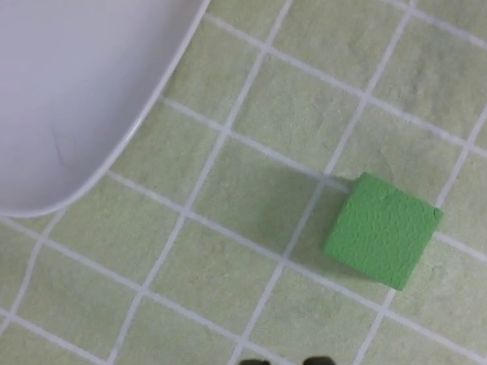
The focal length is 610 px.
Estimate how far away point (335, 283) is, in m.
0.267
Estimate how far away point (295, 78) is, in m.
0.269
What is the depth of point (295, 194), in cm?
26.9
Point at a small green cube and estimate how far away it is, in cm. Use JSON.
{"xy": [386, 222], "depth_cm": 23.2}
